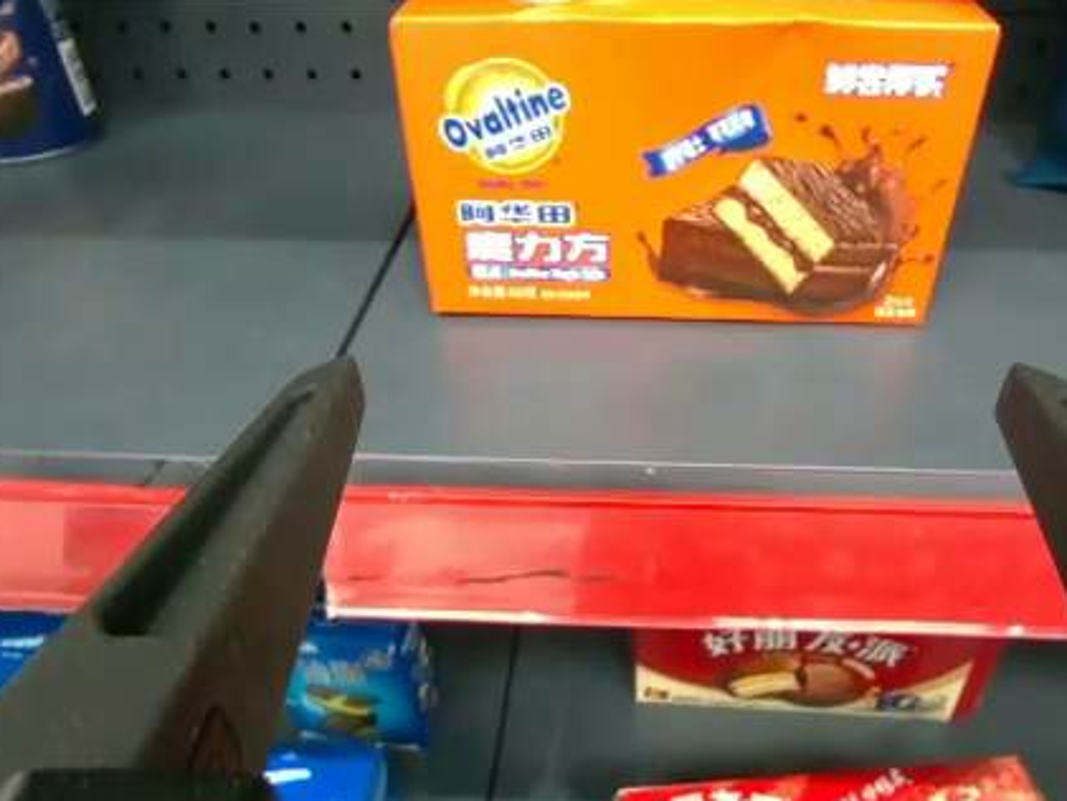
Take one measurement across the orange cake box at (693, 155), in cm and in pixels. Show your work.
True size ~ 18.8 cm
Opposite edges: (410, 151), (967, 159)
Size in pixels = sqrt((967 - 410)**2 + (159 - 151)**2) = 557 px
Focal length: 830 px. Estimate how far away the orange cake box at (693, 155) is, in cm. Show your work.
Distance from the camera = focal length * true size / size in pixels = 830 * 18.8 / 557 = 28.0 cm
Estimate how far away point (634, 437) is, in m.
0.26
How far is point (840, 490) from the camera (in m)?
0.25
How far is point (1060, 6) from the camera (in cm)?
46.0
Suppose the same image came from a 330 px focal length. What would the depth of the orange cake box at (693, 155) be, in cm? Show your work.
Distance from the camera = focal length * true size / size in pixels = 330 * 18.8 / 557 = 11.1 cm
